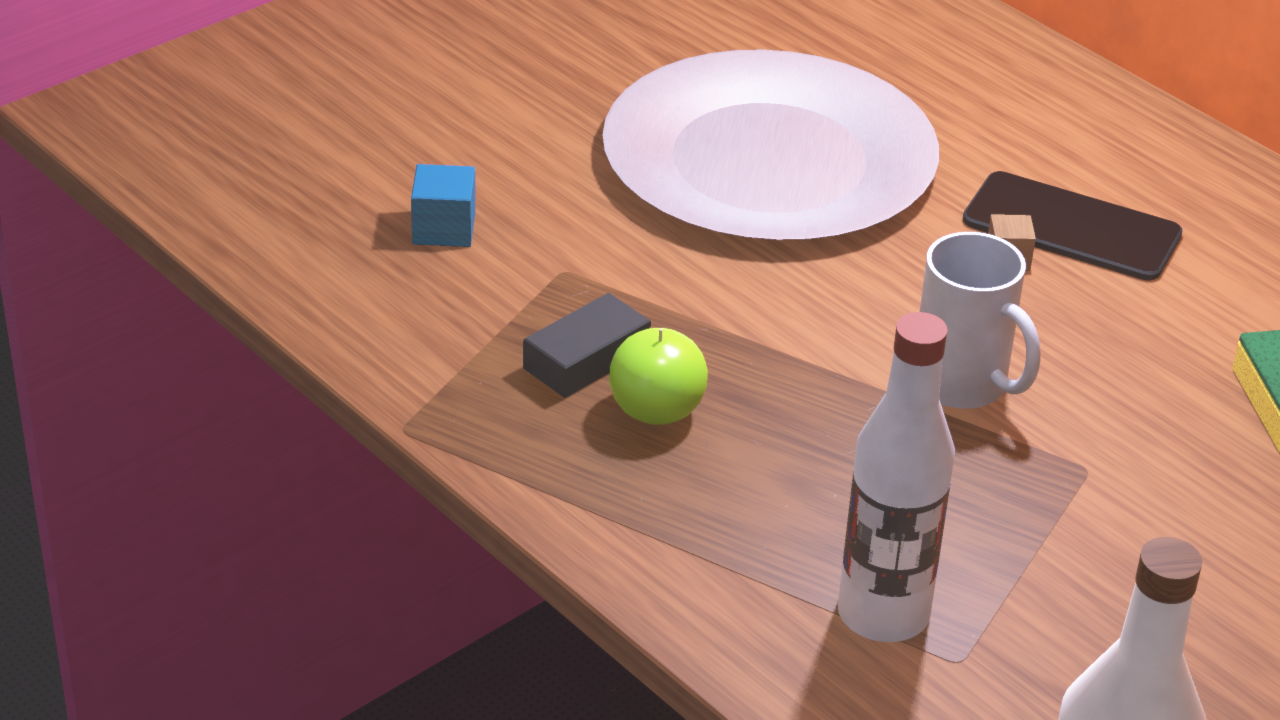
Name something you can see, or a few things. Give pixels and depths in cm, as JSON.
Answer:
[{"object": "mug", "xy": [979, 317], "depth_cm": 174.1}, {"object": "block", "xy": [581, 344], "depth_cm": 178.6}]

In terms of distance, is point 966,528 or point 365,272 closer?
point 966,528

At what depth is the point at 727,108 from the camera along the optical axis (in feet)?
6.806

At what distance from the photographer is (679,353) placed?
1733mm

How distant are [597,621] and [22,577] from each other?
1.484 meters

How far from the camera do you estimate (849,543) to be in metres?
1.584

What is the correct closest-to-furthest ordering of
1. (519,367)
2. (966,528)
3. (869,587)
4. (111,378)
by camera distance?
(869,587)
(966,528)
(519,367)
(111,378)

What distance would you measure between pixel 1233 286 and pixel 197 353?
961 millimetres

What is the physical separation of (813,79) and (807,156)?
0.100 metres

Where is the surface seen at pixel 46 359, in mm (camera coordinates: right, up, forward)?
(-520, 0, 2219)

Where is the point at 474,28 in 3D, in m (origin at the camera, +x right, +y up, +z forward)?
(-0.142, 0.283, 2.164)

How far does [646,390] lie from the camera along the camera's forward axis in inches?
67.97

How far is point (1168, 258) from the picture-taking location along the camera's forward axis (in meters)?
1.933

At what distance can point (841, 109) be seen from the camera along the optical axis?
207.3 cm

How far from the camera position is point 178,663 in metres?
2.548

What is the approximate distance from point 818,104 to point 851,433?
16.06 inches

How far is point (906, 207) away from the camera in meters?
1.947

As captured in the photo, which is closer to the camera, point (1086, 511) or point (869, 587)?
point (869, 587)
